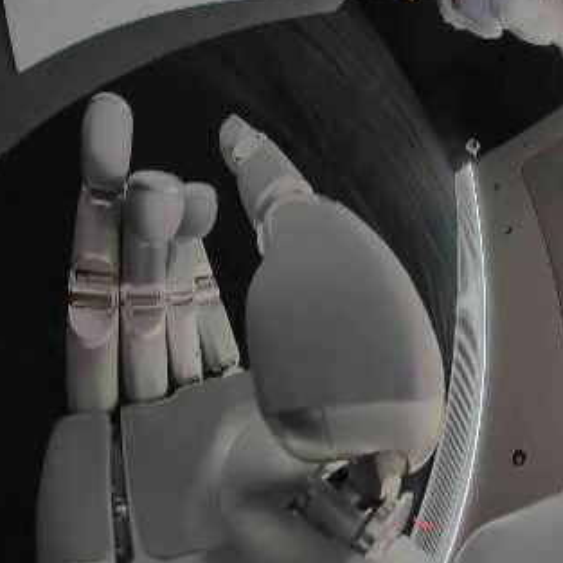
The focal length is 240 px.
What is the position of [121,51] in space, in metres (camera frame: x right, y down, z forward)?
(-0.160, -0.186, 0.162)

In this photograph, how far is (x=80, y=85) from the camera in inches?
5.77

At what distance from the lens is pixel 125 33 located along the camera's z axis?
5.88 inches

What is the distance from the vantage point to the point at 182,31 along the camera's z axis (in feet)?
0.70

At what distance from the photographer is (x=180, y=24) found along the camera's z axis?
20.0 cm

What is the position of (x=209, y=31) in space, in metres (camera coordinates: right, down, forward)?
(-0.093, -0.278, 0.252)

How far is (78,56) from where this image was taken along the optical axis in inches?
4.87

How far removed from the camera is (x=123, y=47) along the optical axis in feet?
0.53

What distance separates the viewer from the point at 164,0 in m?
0.14

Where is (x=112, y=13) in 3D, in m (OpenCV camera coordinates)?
(-0.132, -0.170, 0.111)

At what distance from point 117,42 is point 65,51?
58mm

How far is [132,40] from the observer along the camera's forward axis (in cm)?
16.3

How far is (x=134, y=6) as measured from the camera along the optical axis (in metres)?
0.12

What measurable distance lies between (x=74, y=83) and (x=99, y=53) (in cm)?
3.5
